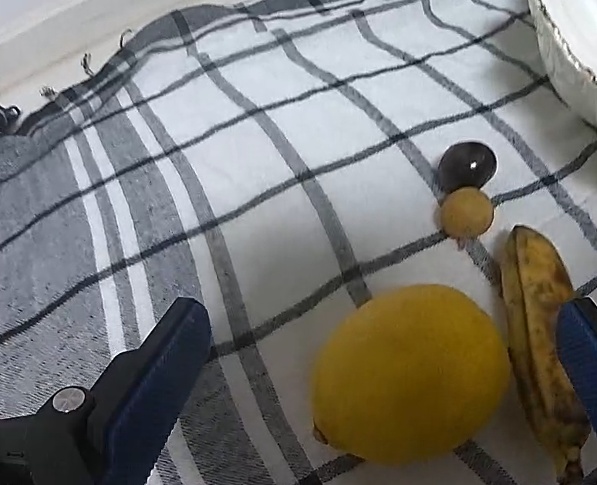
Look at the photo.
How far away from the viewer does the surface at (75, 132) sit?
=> 0.287 meters
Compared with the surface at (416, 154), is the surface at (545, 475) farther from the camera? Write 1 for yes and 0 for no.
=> 0
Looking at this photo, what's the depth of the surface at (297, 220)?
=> 0.221 meters
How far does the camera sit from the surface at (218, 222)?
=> 0.227 meters
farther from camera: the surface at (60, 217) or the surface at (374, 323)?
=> the surface at (60, 217)
